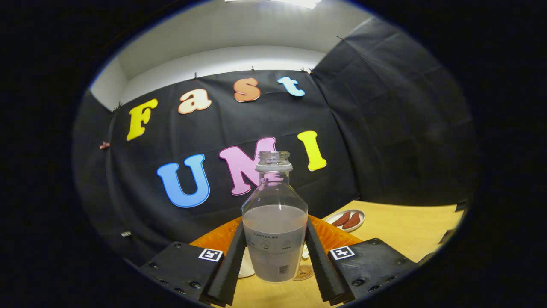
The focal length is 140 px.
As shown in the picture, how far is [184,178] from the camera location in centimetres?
61.4

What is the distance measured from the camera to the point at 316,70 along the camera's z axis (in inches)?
45.06

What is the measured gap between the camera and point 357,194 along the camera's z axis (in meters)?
1.01

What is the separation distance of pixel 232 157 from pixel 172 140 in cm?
38.9

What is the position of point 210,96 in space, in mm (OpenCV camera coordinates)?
(-461, -499, 786)

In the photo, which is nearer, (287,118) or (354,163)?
(287,118)

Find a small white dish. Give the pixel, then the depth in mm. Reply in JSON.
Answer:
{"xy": [347, 220], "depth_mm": 554}

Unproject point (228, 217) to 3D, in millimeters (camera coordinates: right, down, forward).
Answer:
(-259, 348, 639)

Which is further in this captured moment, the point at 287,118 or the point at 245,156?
the point at 287,118

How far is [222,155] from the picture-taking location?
28.14 inches

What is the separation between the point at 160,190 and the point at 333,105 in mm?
1487

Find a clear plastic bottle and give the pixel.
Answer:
(274, 222)

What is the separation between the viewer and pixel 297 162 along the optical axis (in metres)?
0.87

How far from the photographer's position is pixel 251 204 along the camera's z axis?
0.358 ft

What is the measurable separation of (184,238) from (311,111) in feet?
4.35

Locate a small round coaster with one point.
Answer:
(304,272)

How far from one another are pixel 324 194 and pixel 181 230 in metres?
0.92

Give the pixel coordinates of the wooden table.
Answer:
[410,231]

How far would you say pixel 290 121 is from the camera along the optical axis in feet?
3.08

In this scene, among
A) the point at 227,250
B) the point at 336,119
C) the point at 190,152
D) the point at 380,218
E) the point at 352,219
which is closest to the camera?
the point at 227,250

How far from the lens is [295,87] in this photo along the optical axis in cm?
106.8
